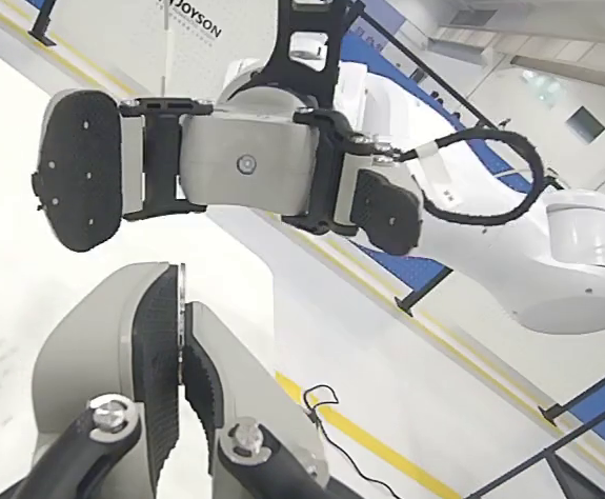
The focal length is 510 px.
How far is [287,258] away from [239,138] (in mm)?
2822

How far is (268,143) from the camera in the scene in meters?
0.23

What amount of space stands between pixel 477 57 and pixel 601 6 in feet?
4.54

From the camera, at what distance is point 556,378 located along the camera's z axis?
4.31 m

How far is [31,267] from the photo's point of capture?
368 mm

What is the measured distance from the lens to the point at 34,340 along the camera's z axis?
315mm

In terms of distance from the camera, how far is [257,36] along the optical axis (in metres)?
3.00

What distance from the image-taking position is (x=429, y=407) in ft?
9.21

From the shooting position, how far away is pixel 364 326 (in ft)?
10.01

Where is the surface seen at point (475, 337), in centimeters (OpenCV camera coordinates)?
(129.0, 67.6, 409.8)

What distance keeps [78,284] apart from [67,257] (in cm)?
3.3

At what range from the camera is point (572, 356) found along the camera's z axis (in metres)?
4.20

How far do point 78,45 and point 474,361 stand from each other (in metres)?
3.48

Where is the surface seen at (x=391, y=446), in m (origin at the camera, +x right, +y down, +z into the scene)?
(0.391, 0.851, 2.212)

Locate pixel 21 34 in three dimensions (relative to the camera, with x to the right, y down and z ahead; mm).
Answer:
(-1572, -1244, 2713)

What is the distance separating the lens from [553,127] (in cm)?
669.4
